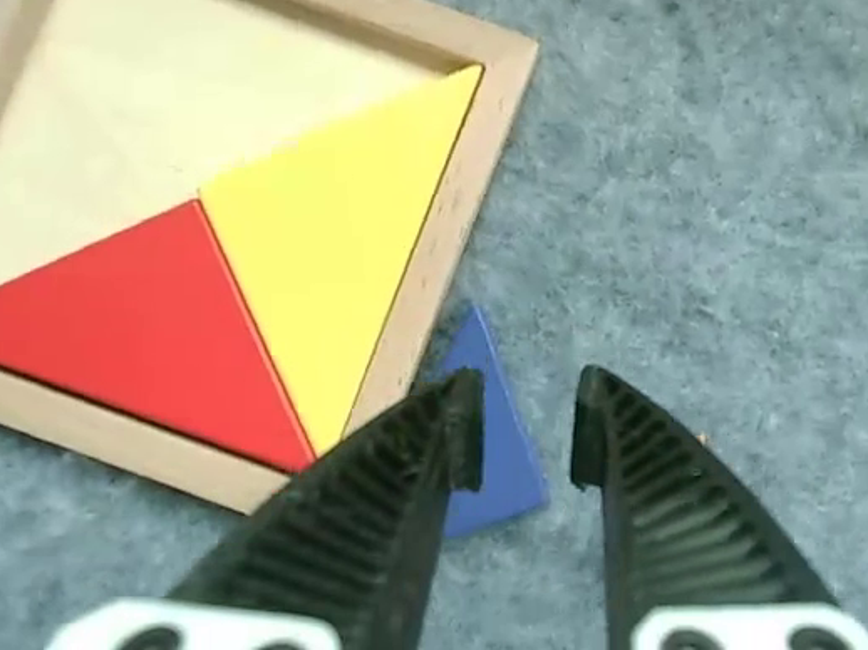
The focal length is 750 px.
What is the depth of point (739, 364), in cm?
17.4
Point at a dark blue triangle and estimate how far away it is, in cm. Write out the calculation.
Location: (500, 424)
Edge pixels: (478, 306), (496, 522)
Size in the image = √((496 − 478)² + (522 − 306)²) = 217 px
True size ≈ 4.7 cm
Depth = focal length × true size / size in the image = 750 × 4.7 / 217 = 16.2 cm
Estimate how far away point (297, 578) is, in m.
0.08
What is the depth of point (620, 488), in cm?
9.8
